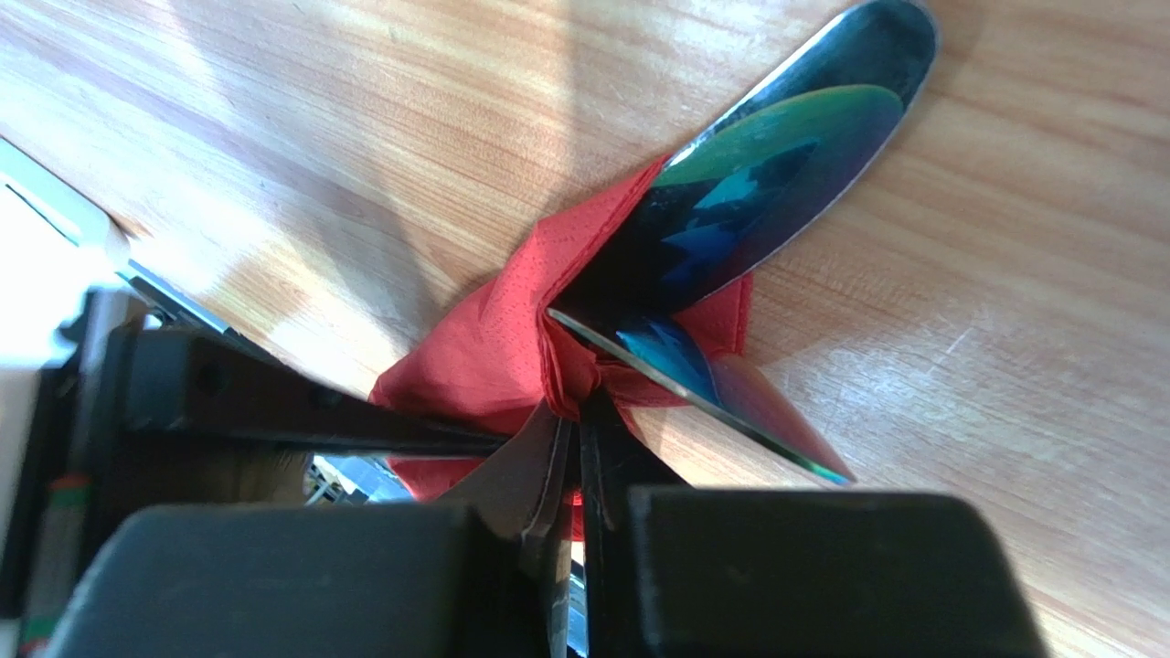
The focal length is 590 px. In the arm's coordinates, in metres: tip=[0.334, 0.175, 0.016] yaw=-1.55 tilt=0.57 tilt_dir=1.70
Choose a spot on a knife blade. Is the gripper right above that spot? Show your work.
Knife blade: pixel (714, 397)
Where the gripper would land: (586, 379)
Offset right in the picture: about 0.035 m
Offset up in the picture: about 0.048 m (measured in the arm's xy plane; from this camera angle, the point appears below the landing spot)
Picture right, in the arm's axes = (cos(yaw), sin(yaw)) = (cos(-1.55), sin(-1.55)) = (0.021, -1.000)
Picture up, in the arm's axes = (-sin(yaw), cos(yaw)) = (1.000, 0.021)
Move = offset right * picture right + offset up * picture up = 0.035 * (0.021, -1.000) + 0.048 * (1.000, 0.021) = (0.049, -0.034) m
Goal = tip + move = (0.334, 0.175) + (0.049, -0.034) = (0.383, 0.141) m
Distance to move = sqrt(0.049^2 + (-0.034)^2) = 0.060 m
Lined up (within 0.02 m)? 0.060 >= 0.02, so no
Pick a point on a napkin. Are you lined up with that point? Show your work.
Napkin: pixel (482, 349)
Where the gripper would land: (586, 379)
Offset right in the picture: about -0.023 m
Offset up in the picture: about 0.011 m
Picture right, in the arm's axes = (cos(yaw), sin(yaw)) = (cos(-1.55), sin(-1.55)) = (0.021, -1.000)
Picture up, in the arm's axes = (-sin(yaw), cos(yaw)) = (1.000, 0.021)
Move = offset right * picture right + offset up * picture up = -0.023 * (0.021, -1.000) + 0.011 * (1.000, 0.021) = (0.011, 0.023) m
Goal = tip + move = (0.334, 0.175) + (0.011, 0.023) = (0.345, 0.198) m
Distance to move = sqrt(0.011^2 + 0.023^2) = 0.025 m
Lined up (within 0.02 m)? 0.025 >= 0.02, so no
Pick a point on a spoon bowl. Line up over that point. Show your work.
Spoon bowl: pixel (770, 178)
Where the gripper would land: (586, 379)
Offset right in the picture: about 0.031 m
Offset up in the picture: about 0.083 m
Picture right, in the arm's axes = (cos(yaw), sin(yaw)) = (cos(-1.55), sin(-1.55)) = (0.021, -1.000)
Picture up, in the arm's axes = (-sin(yaw), cos(yaw)) = (1.000, 0.021)
Move = offset right * picture right + offset up * picture up = 0.031 * (0.021, -1.000) + 0.083 * (1.000, 0.021) = (0.084, -0.029) m
Goal = tip + move = (0.334, 0.175) + (0.084, -0.029) = (0.418, 0.146) m
Distance to move = sqrt(0.084^2 + (-0.029)^2) = 0.089 m
Lined up before moving (within 0.02 m)? 0.089 >= 0.02, so no
